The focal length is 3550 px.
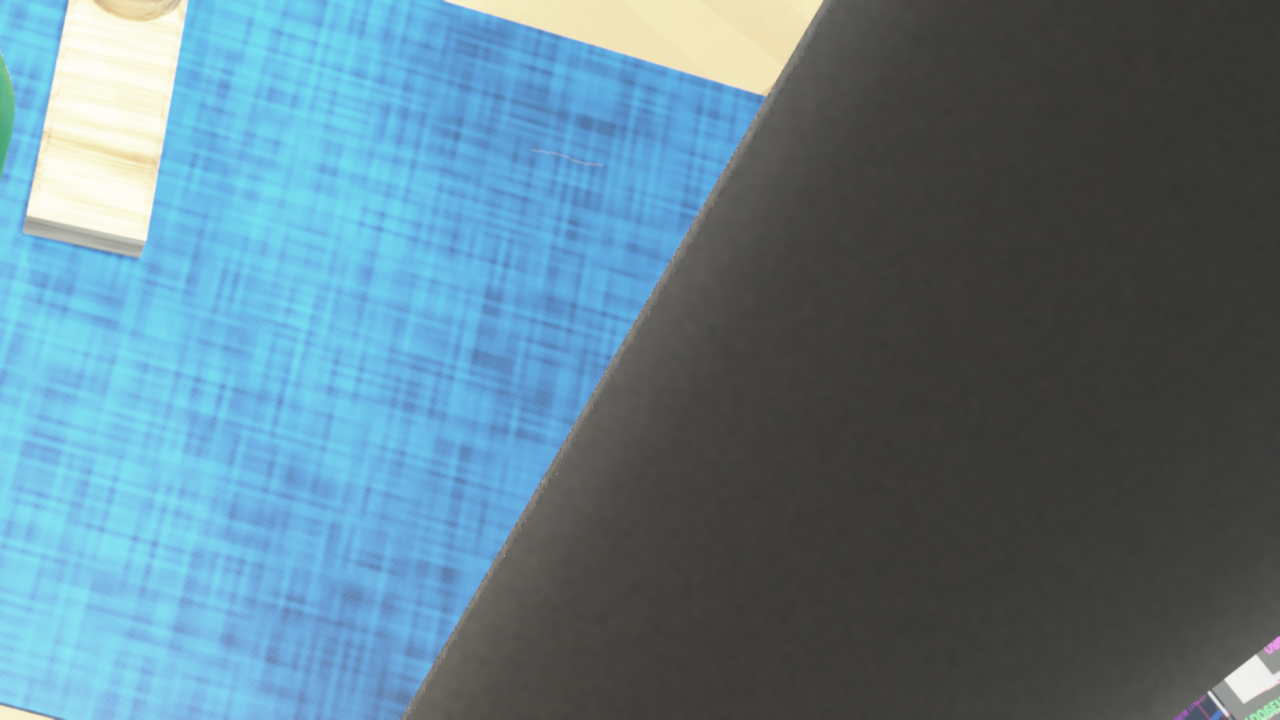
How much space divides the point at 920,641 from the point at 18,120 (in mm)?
653

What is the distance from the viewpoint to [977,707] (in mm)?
302

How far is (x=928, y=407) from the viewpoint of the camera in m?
0.262

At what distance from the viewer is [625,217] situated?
952mm

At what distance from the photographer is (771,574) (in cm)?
29.9

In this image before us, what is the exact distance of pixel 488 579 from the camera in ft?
1.317

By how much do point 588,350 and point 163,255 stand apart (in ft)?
0.369

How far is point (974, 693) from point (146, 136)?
0.633m

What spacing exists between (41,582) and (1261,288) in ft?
2.120

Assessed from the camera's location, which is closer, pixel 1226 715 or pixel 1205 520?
pixel 1205 520

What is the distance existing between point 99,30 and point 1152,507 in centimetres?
69.3

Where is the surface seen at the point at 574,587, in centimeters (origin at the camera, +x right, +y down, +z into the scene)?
(-0.6, 2.2, 34.4)

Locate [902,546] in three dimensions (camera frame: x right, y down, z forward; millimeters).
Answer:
(21, 15, 281)

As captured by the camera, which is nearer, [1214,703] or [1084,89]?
[1084,89]

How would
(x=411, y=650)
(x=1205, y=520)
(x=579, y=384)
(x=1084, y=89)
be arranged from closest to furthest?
(x=1084, y=89) < (x=1205, y=520) < (x=411, y=650) < (x=579, y=384)

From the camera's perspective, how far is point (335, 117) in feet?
3.092

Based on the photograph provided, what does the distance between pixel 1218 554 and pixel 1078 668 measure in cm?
2.9

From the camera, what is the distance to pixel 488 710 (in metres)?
0.383

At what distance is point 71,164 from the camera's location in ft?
2.938

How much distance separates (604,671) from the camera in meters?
0.345

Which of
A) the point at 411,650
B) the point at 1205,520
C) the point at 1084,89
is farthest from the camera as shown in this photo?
the point at 411,650

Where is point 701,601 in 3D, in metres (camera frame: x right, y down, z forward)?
(0.005, 0.021, 0.315)
